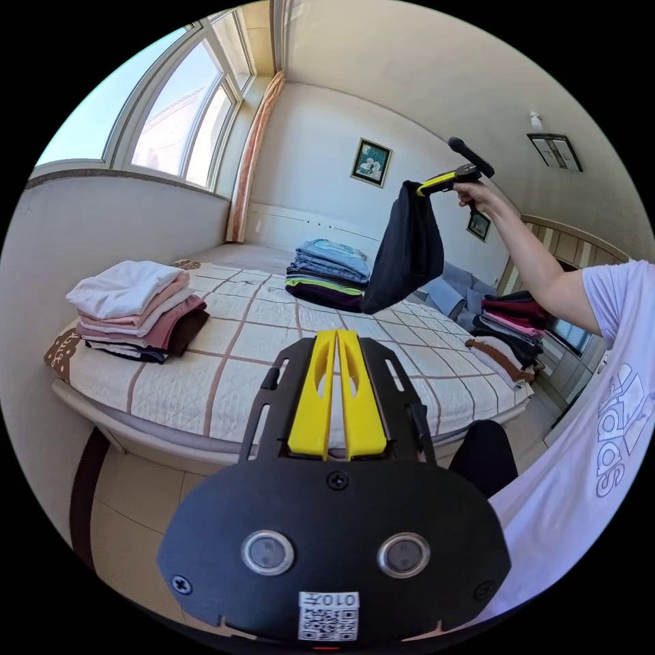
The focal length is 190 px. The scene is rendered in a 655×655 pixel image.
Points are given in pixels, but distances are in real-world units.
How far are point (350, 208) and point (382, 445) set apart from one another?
259.3 centimetres

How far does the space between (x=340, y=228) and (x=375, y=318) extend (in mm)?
1792

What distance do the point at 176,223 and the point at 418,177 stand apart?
112.76 inches

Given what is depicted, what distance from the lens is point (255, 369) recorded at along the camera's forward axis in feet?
1.323

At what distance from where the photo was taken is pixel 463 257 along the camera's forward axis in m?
2.569

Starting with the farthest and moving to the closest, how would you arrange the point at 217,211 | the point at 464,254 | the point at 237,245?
the point at 464,254, the point at 237,245, the point at 217,211

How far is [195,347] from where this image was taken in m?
0.393

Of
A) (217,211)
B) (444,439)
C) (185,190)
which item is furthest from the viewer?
(217,211)

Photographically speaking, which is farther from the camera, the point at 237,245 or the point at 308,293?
the point at 237,245

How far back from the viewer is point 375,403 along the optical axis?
7.8 centimetres

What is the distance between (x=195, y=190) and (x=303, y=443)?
1650mm

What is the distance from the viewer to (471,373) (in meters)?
0.621

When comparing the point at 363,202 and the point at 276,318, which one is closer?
the point at 276,318

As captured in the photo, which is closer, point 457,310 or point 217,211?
point 217,211

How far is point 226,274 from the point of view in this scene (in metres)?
0.914

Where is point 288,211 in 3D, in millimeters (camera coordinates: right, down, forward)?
(-479, -1459, 1988)

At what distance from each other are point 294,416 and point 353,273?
813 mm

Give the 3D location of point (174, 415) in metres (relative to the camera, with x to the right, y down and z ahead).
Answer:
(-0.292, 0.156, 0.272)

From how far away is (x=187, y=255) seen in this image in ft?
3.713

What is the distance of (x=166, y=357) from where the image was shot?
13.04 inches

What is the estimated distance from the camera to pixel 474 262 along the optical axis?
8.657 ft

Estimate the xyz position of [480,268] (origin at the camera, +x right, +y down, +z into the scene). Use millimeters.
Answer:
(2771, -1181, 2711)

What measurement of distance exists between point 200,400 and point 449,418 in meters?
0.614
